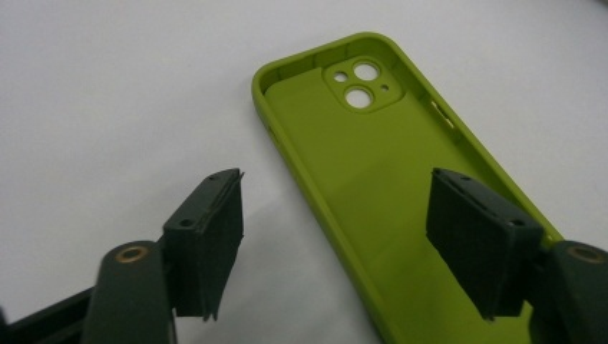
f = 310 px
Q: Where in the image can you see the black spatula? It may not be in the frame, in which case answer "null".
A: null
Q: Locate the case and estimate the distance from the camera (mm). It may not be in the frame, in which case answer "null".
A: [373, 194], 129mm
